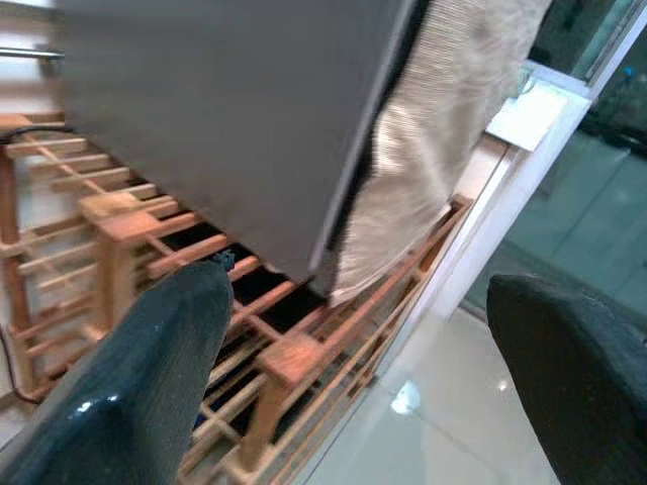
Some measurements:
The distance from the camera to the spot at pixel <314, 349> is 13.8 inches.
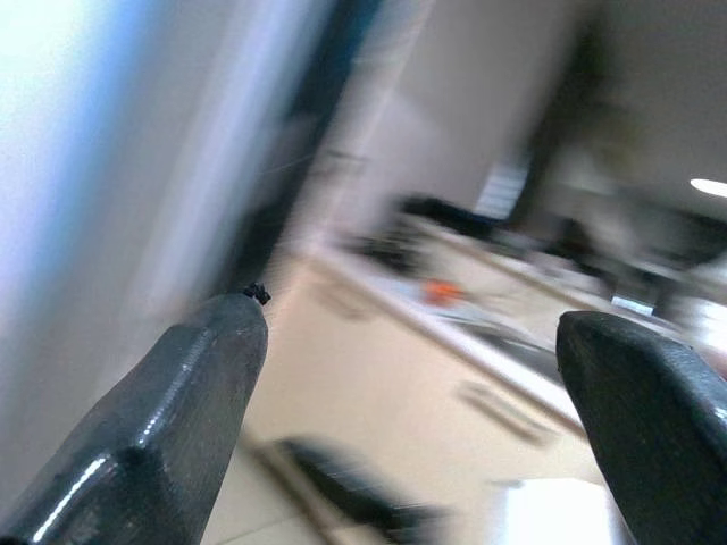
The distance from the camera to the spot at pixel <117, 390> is 2.5 inches.
